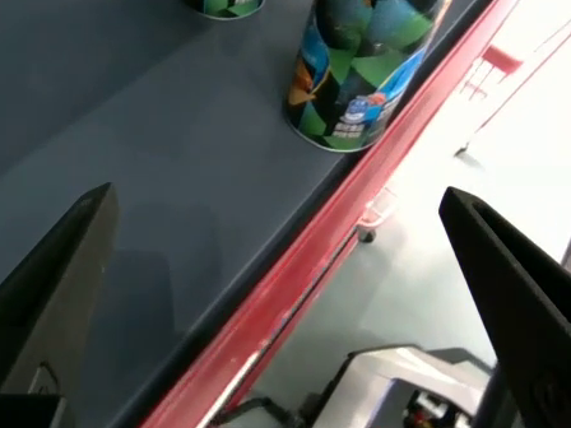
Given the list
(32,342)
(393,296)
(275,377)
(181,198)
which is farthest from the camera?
(393,296)

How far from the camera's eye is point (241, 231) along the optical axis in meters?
0.219

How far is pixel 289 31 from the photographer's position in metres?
0.302

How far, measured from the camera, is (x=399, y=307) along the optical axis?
1.224 metres

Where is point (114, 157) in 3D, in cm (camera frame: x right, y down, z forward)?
(-9.7, -3.2, 22.9)

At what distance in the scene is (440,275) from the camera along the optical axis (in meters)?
1.310

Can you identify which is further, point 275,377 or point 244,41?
point 275,377

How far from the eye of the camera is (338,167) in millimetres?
256

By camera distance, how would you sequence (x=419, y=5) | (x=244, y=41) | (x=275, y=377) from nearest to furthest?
1. (x=419, y=5)
2. (x=244, y=41)
3. (x=275, y=377)

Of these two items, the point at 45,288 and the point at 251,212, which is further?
the point at 251,212

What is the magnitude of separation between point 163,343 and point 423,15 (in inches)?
7.31

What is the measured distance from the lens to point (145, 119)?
0.245m

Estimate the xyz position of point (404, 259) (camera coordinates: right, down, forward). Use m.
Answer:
(0.360, 0.139, 1.304)

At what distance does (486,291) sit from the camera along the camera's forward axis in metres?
0.107

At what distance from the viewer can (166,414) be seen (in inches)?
6.73

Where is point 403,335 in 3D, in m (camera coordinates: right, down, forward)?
(0.326, 0.341, 1.188)

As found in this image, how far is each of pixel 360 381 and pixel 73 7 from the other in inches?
33.96

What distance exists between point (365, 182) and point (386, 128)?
0.121 ft

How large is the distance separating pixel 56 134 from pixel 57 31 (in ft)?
0.292

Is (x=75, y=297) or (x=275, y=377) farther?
(x=275, y=377)

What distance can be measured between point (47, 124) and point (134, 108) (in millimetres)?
50

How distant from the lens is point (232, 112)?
0.258 m

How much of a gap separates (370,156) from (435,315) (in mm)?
1098
